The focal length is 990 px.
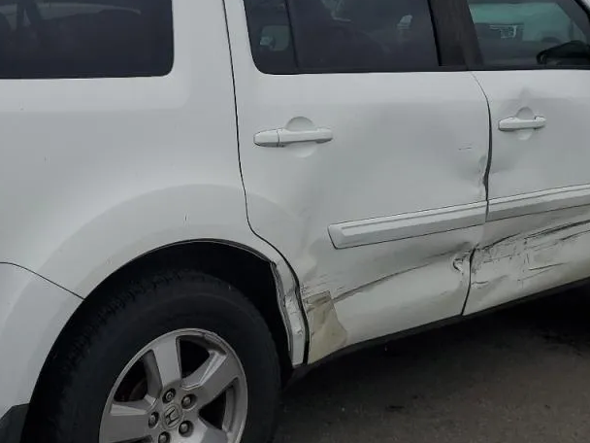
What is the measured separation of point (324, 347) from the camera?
3085 mm

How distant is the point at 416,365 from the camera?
4224 millimetres

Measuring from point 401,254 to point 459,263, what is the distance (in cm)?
33

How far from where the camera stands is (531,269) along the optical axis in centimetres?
379

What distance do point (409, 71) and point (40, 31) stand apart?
1314 millimetres

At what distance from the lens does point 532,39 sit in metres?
3.78

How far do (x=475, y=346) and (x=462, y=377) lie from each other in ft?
1.35

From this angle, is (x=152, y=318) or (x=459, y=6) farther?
(x=459, y=6)

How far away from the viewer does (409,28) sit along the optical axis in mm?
3308

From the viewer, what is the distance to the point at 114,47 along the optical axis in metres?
2.51

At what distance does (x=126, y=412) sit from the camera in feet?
8.40

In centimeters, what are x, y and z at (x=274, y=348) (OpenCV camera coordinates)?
(-6, 37, 288)

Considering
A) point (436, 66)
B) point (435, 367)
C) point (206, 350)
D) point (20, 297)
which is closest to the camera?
point (20, 297)

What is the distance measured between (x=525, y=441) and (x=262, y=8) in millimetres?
1774

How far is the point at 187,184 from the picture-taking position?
256 centimetres

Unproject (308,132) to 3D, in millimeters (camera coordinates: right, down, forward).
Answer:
(36, -256, 2848)

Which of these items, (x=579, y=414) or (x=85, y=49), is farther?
(x=579, y=414)

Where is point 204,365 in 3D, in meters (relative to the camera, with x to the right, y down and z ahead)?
(-0.25, 0.40, 2.74)

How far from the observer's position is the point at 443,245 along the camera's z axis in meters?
3.36

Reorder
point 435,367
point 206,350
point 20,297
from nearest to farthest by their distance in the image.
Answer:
point 20,297, point 206,350, point 435,367

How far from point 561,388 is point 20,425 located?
241 centimetres

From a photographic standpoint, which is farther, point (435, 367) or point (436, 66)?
point (435, 367)

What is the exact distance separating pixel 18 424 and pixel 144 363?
15.5 inches
